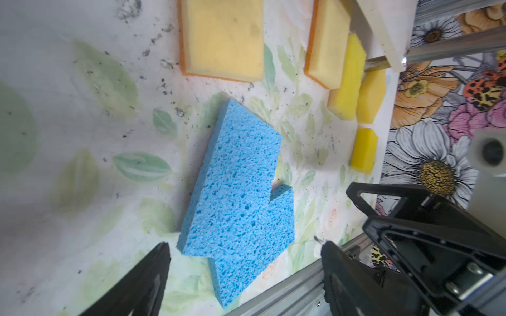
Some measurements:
gripper advance to level with the pale yellow sponge at (373, 87): 31.2 centimetres
the pale yellow sponge at (373, 87) side relative to gripper (left/right): Right
lateral gap from the gripper to the light blue sponge at (238, 224): 0.6 centimetres to the left
vertical error from the gripper axis to the pale yellow sponge at (373, 87), wrist view: 3.7 centimetres up
